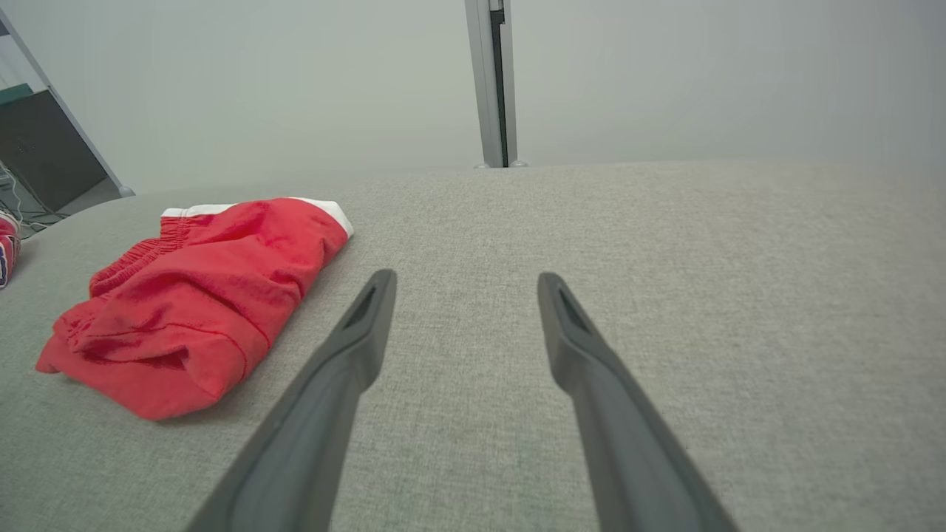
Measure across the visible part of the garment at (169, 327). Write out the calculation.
Real size ≈ 14.8 cm
Edges: (111, 398), (276, 198)
Size in pixels = sqrt((276 - 111)^2 + (398 - 198)^2) = 259 px
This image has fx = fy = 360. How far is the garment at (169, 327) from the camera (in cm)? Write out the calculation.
Depth = focal length * real size / size in pixels = 360 * 14.8 / 259 = 20.6 cm
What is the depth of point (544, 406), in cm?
16.4
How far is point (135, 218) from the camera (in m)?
0.43
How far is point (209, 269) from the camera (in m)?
0.19
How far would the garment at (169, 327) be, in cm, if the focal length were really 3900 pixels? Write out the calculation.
Depth = focal length * real size / size in pixels = 3900 * 14.8 / 259 = 222.9 cm
